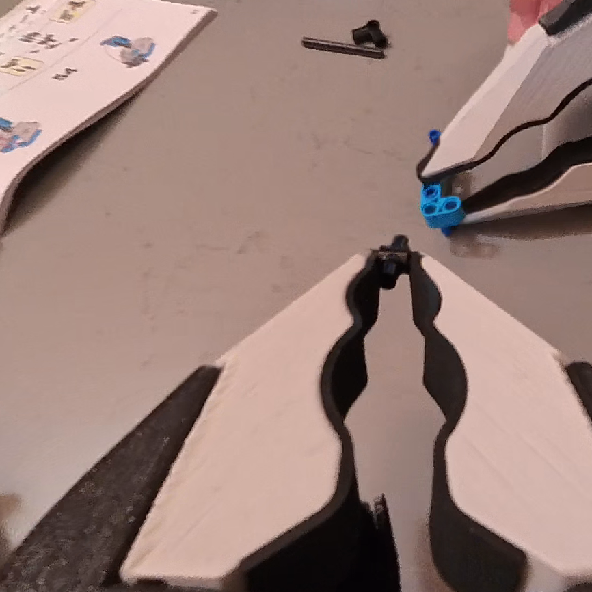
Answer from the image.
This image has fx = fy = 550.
- I want to know how far the spot at pixel (303, 80) is from the camera. Reply in plain English.
- The depth of the spot at pixel (303, 80) is 29.6 cm.
- Compute the depth of the spot at pixel (21, 382) in camera coordinates. Reply in plain English.
- The camera sees the spot at pixel (21, 382) at a depth of 22.7 cm.
- How much farther away does the spot at pixel (89, 39) sit than the spot at pixel (379, 71)? Reply in plain English.
- Along the viewing axis, the spot at pixel (89, 39) lies beyond the spot at pixel (379, 71) by 6.3 cm.
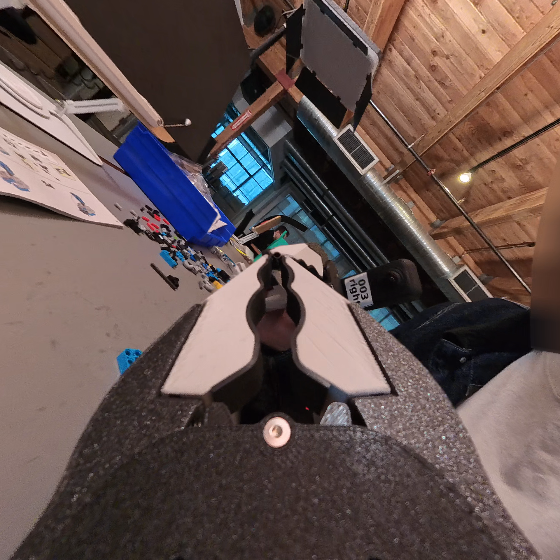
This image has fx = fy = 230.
- I want to know how far the spot at pixel (148, 225) is from the camera. Reply in plain English.
- The depth of the spot at pixel (148, 225) is 42.4 cm.
- Compute the depth of the spot at pixel (513, 318) in camera coordinates. Reply in plain English.
- The camera sees the spot at pixel (513, 318) at a depth of 31.3 cm.
